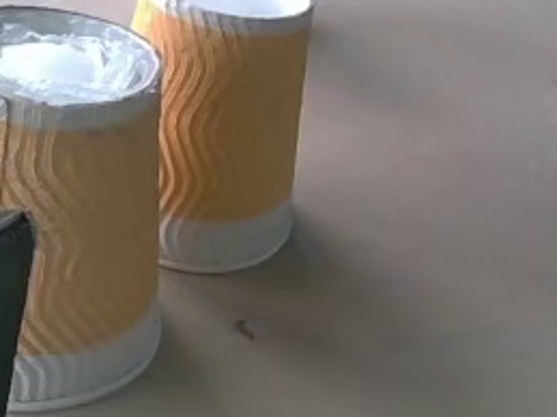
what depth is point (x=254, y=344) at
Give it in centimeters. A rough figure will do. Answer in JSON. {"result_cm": 25}
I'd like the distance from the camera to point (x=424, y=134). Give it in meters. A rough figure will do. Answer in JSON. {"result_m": 0.39}
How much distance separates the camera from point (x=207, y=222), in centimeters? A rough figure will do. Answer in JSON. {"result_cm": 27}
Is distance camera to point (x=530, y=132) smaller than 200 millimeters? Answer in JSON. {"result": false}
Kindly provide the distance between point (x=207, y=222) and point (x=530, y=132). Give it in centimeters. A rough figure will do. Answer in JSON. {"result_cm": 20}
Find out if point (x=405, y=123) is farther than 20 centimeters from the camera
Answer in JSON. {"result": true}
